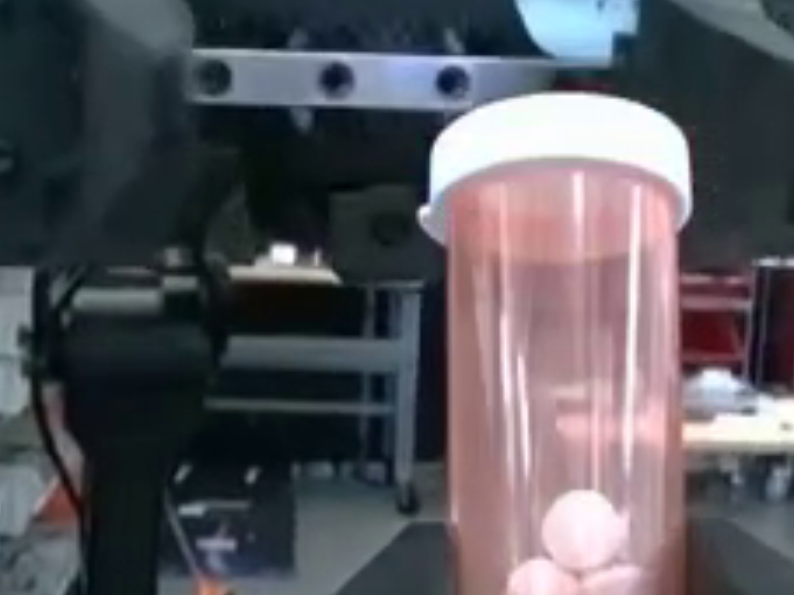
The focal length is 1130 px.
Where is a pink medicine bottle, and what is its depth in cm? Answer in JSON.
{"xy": [561, 484], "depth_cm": 9.8}
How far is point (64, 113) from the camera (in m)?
0.178
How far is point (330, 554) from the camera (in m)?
3.894
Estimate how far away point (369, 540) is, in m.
4.025
